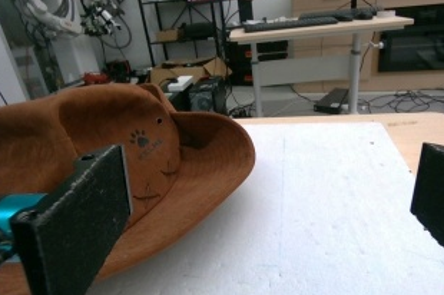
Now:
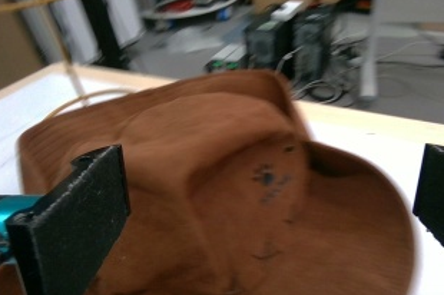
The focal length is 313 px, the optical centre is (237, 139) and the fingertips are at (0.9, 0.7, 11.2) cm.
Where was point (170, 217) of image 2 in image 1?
[48, 149]
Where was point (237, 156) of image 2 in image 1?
[112, 119]
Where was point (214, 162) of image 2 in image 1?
[84, 105]
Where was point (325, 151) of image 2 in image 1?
[189, 118]
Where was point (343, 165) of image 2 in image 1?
[205, 129]
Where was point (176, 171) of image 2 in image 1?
[50, 102]
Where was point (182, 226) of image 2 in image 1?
[57, 142]
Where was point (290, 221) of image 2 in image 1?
[166, 173]
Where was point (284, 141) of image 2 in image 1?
[153, 112]
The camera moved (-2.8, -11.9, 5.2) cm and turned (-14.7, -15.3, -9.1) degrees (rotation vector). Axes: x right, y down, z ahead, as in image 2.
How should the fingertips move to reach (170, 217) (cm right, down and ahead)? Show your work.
Same point in image 1: (48, 149)
Lens distortion: small
Corrected for the turn = (48, 149) rotated by (14.7, 15.3, 9.1) degrees = (151, 49)
Parallax in y = 49 - 217 = -168 px
Pixels from centre = 49 - 139 = -90 px
Depth = (focal length · move down - pixels from centre · move ahead) / parallax = (313 · (-11.9) - (-90) · 5.2) / (-168) = (-3724.7 - (-468)) / (-168) = -3256.7 / (-168) = 19.4 cm
Right of the camera = (x - centre x) · depth / focal length = (170 - 237) · 19.4 / 313 = -4.2 cm
Down from the camera = (y - centre y) · depth / focal length = (217 - 139) · 19.4 / 313 = 4.8 cm
Offset = (right, down, depth) - fingertips = (-4.2, 4.8, 19.4) - (0.9, 0.7, 11.2) = (-5.1, 4.1, 8.2) cm
Would the fingertips close on that exact spot? no
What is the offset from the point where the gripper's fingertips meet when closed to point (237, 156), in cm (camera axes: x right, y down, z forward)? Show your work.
Same point in image 1: (112, 119)
Lens distortion: small
Corrected for the turn = (112, 119) rotated by (14.7, 15.3, 9.1) degrees = (208, 26)
Parallax in y = 26 - 156 = -130 px
Pixels from centre = 26 - 139 = -113 px
Depth = (focal length · move down - pixels from centre · move ahead) / parallax = (313 · (-11.9) - (-113) · 5.2) / (-130) = (-3724.7 - (-587.6)) / (-130) = -3137.1 / (-130) = 24.1 cm
Right of the camera = (x - centre x) · depth / focal length = (237 - 237) · 24.1 / 313 = 0.0 cm
Down from the camera = (y - centre y) · depth / focal length = (156 - 139) · 24.1 / 313 = 1.3 cm
Offset = (right, down, depth) - fingertips = (0.0, 1.3, 24.1) - (0.9, 0.7, 11.2) = (-0.9, 0.6, 12.9) cm
Would the fingertips close on that exact spot? no
